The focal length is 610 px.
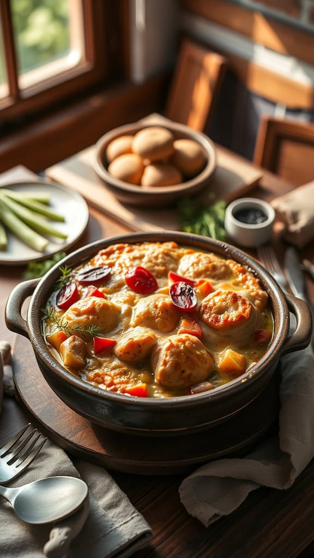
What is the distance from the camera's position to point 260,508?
5.04ft

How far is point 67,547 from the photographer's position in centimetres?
138

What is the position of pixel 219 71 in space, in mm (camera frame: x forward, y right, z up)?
(3695, 380, 1262)

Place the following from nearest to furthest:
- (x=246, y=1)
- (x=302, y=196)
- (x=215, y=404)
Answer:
(x=215, y=404), (x=302, y=196), (x=246, y=1)

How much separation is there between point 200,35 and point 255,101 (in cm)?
60

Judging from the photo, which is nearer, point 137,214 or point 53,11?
point 137,214

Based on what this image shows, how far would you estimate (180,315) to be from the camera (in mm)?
1708

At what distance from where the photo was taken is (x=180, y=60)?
13.1ft

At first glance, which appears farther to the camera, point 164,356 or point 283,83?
point 283,83

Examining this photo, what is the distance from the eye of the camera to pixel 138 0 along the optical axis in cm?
379

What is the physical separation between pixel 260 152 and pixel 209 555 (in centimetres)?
231

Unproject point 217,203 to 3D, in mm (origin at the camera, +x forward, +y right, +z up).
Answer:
(2492, 249, 310)

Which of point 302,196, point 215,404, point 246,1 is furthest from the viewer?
point 246,1

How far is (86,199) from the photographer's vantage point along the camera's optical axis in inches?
104

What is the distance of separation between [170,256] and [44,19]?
240 centimetres

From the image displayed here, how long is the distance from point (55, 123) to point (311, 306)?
2319 mm

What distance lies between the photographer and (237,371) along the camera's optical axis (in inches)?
61.8

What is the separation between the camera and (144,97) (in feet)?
13.8

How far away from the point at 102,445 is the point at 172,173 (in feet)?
4.31

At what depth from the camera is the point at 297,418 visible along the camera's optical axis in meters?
1.64

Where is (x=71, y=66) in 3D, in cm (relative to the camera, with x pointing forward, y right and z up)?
(392, -55, 137)

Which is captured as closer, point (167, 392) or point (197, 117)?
point (167, 392)

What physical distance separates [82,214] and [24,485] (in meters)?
1.27
